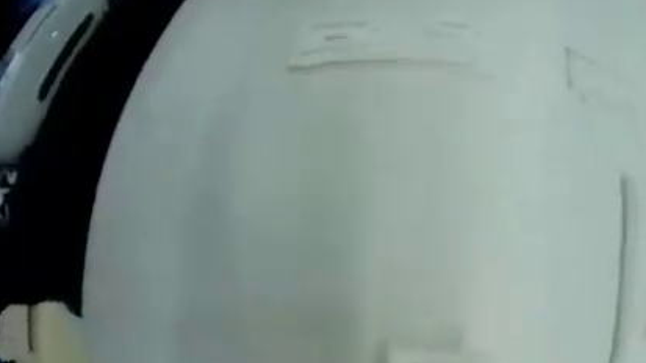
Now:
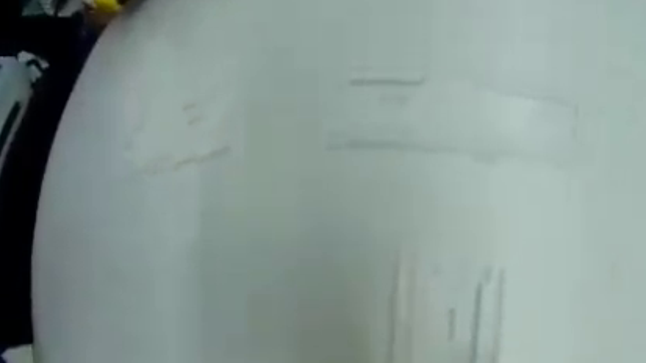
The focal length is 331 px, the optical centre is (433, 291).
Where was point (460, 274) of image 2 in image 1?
[645, 184]
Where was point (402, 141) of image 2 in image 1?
[604, 97]
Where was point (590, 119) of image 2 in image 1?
out of view
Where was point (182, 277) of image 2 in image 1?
[426, 147]
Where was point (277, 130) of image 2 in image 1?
[518, 63]
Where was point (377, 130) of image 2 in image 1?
[589, 86]
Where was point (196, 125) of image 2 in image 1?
[431, 36]
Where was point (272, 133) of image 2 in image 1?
[515, 64]
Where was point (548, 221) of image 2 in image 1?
out of view
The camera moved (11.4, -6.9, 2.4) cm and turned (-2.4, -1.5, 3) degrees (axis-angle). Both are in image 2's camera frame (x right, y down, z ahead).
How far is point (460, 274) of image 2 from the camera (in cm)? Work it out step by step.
Match in image 1: (645, 184)
Lens distortion: too large to triangulate
Depth by eye ≈ 12.7 cm
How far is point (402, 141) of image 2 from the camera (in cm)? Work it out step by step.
Match in image 1: (604, 97)
Lens distortion: too large to triangulate
Depth by eye ≈ 12.4 cm
